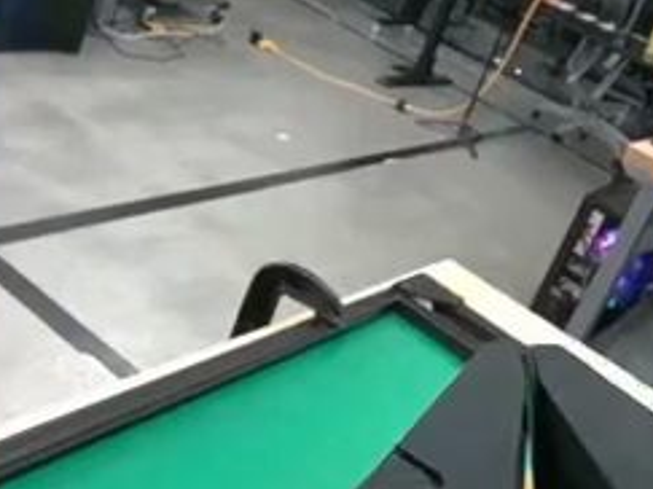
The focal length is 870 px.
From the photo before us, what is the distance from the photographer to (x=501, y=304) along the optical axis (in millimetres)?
1005

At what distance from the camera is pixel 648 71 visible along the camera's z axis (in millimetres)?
4175

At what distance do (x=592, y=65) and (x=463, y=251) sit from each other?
2.114 m

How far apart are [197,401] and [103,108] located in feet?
8.895

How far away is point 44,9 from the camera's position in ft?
11.133

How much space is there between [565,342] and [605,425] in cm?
94.2

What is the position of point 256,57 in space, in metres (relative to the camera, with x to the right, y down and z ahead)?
(-0.325, -0.911, 4.321)

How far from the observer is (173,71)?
381.4cm

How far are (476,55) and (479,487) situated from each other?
5.367 m

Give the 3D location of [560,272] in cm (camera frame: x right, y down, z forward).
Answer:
(76.9, 9.3, 278.7)

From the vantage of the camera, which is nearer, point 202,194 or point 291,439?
point 291,439

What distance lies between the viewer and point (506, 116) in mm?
4889

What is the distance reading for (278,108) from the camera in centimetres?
383.1

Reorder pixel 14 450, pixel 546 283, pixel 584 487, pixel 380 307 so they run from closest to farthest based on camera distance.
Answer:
pixel 584 487 < pixel 14 450 < pixel 380 307 < pixel 546 283

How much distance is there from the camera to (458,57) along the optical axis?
5.315 meters

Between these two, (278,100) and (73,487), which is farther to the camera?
(278,100)

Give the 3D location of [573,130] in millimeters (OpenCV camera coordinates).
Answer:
(1413, -651, 4823)

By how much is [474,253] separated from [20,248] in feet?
5.151

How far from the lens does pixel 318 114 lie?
3.931 metres

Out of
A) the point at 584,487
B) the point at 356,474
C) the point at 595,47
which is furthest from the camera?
the point at 595,47

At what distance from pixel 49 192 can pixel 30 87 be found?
2.475 feet

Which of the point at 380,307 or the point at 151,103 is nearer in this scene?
the point at 380,307

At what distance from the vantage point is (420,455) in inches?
2.94
